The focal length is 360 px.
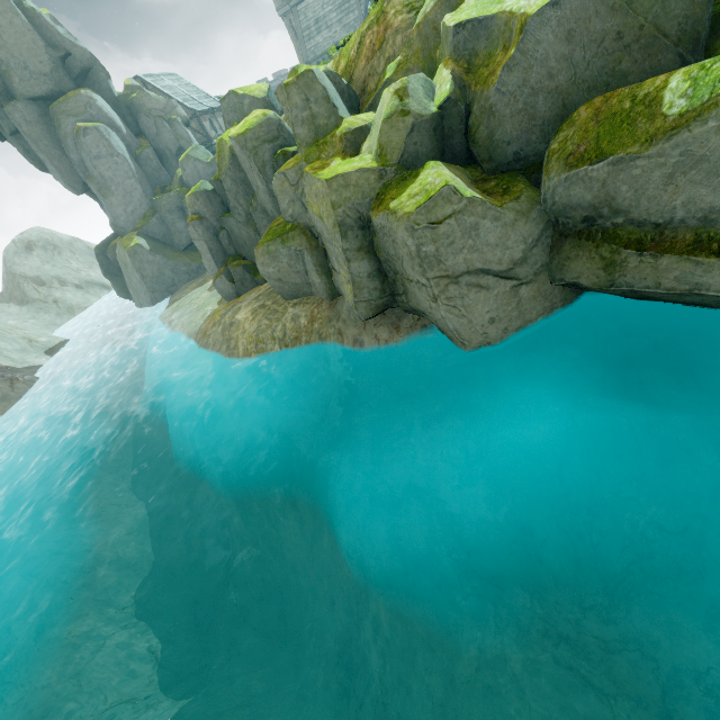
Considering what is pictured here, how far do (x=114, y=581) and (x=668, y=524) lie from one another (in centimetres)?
2078

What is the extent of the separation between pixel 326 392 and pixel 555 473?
7.93m

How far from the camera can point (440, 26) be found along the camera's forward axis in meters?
10.8

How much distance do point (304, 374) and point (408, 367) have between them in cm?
482

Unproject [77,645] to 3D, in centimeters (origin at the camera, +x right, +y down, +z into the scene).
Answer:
(-1083, 1091, 1377)

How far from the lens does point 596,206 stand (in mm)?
7434

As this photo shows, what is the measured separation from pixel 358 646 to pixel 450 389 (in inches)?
383

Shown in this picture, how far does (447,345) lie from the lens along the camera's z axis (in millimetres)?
10742

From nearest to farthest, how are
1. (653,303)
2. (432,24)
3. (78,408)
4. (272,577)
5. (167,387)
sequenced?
(653,303), (432,24), (272,577), (167,387), (78,408)

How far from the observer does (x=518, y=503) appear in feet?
27.9

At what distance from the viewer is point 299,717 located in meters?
12.4

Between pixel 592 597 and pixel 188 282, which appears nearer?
pixel 592 597

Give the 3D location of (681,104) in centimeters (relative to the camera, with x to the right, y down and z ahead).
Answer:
(528, -421, 592)

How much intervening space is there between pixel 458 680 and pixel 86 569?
54.2ft

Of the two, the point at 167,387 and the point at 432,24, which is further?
the point at 167,387

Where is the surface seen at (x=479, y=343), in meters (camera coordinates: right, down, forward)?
(3.15, -0.43, 9.47)

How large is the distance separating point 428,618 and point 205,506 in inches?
510

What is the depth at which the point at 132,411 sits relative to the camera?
2936cm

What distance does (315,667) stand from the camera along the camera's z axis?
13.9 metres

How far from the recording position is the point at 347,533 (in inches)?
415

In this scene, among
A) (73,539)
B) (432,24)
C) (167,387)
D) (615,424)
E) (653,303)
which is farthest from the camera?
(167,387)

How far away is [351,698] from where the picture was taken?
39.5 feet

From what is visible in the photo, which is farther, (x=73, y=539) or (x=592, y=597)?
(x=73, y=539)
